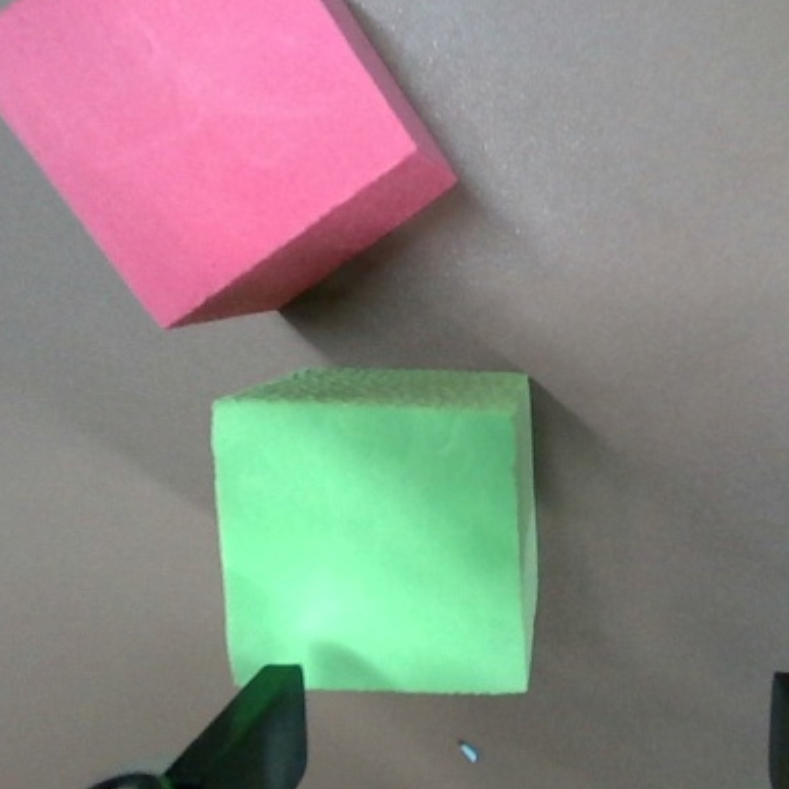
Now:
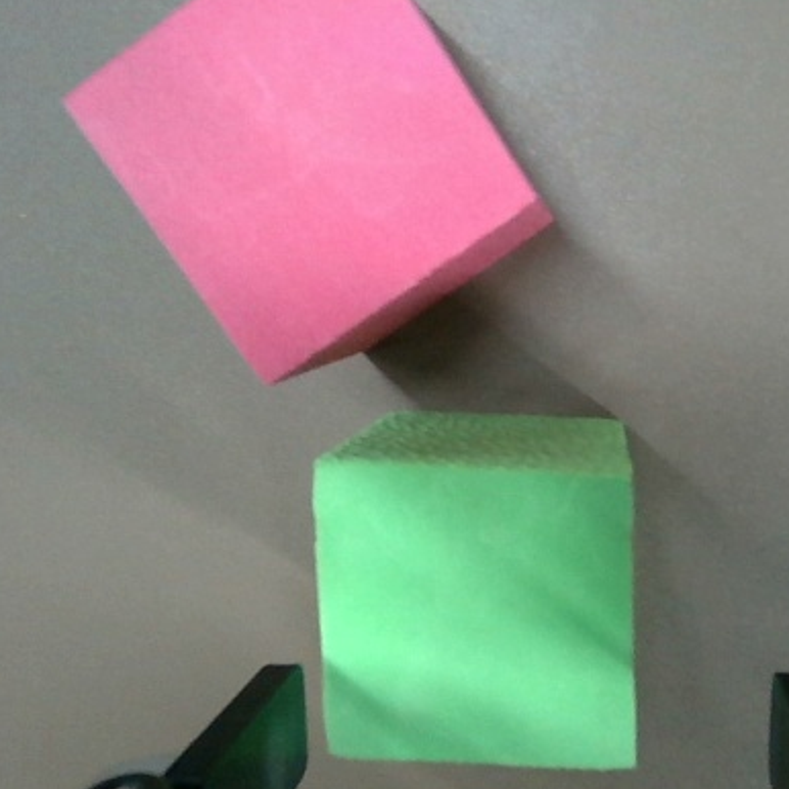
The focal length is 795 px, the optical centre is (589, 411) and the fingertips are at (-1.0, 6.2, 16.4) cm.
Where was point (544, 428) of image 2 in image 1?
[449, 379]
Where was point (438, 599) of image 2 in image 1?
[334, 533]
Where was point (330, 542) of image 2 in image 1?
[228, 479]
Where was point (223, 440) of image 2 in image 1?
[141, 397]
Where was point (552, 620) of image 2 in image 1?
[443, 551]
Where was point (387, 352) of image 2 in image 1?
[299, 310]
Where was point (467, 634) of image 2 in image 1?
[363, 565]
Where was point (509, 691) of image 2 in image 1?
[405, 620]
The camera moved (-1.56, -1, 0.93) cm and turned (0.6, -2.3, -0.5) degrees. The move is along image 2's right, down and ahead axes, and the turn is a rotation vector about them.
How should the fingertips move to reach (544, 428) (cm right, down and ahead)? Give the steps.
Same point in image 1: (449, 379)
Lens distortion: small
Without the rotation = (449, 379) rotated by (-0.6, 2.3, 0.5) degrees = (482, 386)
Disparity in x = 482 - 544 = -62 px
Pixels from centre = 482 - 589 = -107 px
Depth = (focal length * move right - pixels from centre * move ahead) / disparity = (795 * (-1.56) - (-107) * 0.93) / (-62) = (-1240.2 - (-99.51)) / (-62) = -1140.69 / (-62) = 18.4 cm
Right of the camera = (x - centre x) * depth / focal length = (544 - 589) * 18.4 / 795 = -1.0 cm
Down from the camera = (y - centre y) * depth / focal length = (428 - 411) * 18.4 / 795 = 0.4 cm
Offset = (right, down, depth) - fingertips = (-1.0, 0.4, 18.4) - (-1.0, 6.2, 16.4) = (0.0, -5.8, 2.0) cm
Is that point where the fingertips would close? no
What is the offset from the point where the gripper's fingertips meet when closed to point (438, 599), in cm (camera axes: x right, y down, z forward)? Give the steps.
Same point in image 1: (334, 533)
Lens distortion: small
Without the rotation = (334, 533) rotated by (-0.6, 2.3, 0.5) degrees = (367, 538)
Disparity in x = 367 - 438 = -71 px
Pixels from centre = 367 - 589 = -222 px
Depth = (focal length * move right - pixels from centre * move ahead) / disparity = (795 * (-1.56) - (-222) * 0.93) / (-71) = (-1240.2 - (-206.46)) / (-71) = -1033.74 / (-71) = 14.6 cm
Right of the camera = (x - centre x) * depth / focal length = (438 - 589) * 14.6 / 795 = -2.8 cm
Down from the camera = (y - centre y) * depth / focal length = (599 - 411) * 14.6 / 795 = 3.5 cm
Offset = (right, down, depth) - fingertips = (-2.8, 3.5, 14.6) - (-1.0, 6.2, 16.4) = (-1.8, -2.7, -1.8) cm
Is that point where the fingertips would close? no
